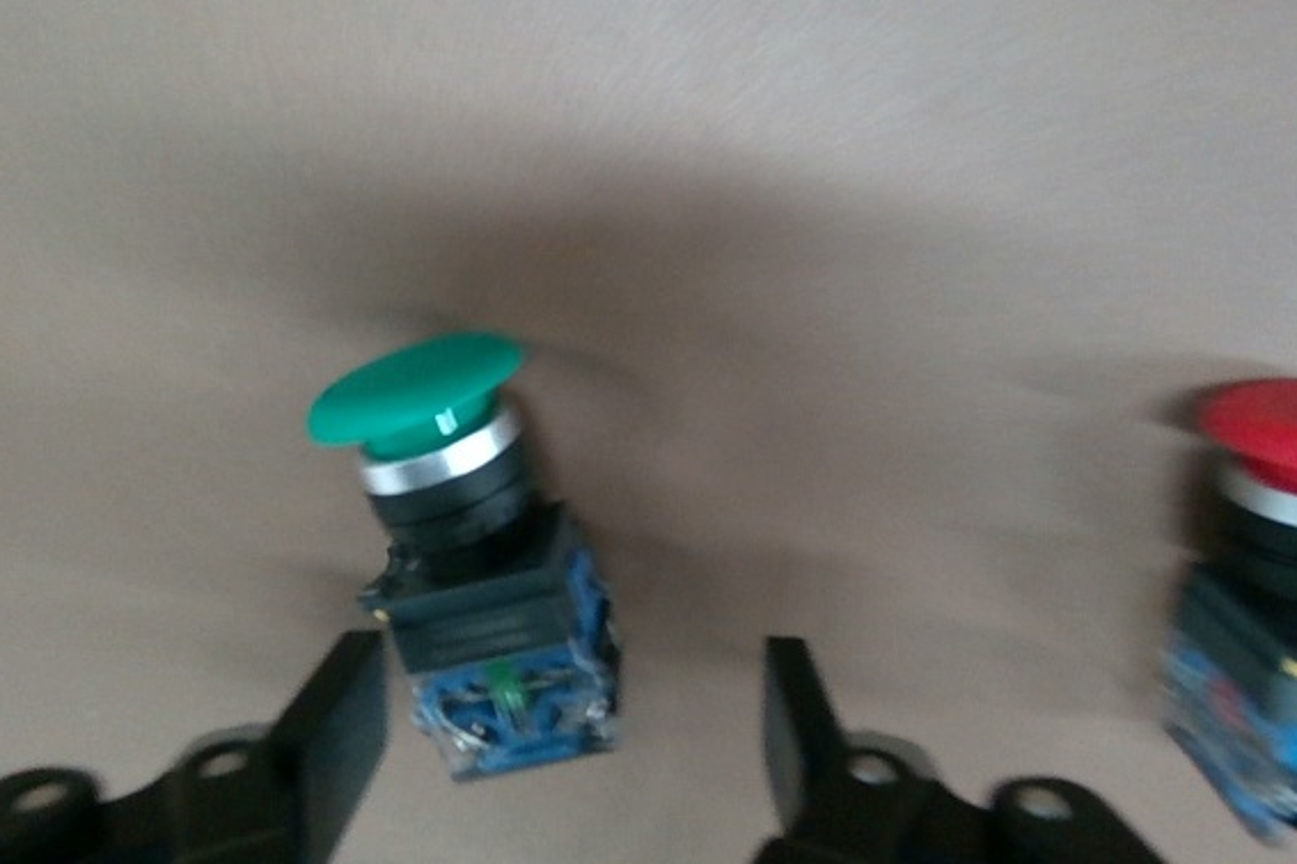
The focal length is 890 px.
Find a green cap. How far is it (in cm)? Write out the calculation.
Location: (427, 395)
Opposite edges: (314, 441), (523, 358)
Apparent span = sqrt((523 - 314)^2 + (441 - 358)^2) = 225 px
Physical span ≈ 3.8 cm
Distance from the camera = focal length * physical span / apparent span = 890 * 3.8 / 225 = 15.0 cm
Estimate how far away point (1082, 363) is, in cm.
16.9
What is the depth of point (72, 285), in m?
0.17
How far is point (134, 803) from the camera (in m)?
0.11
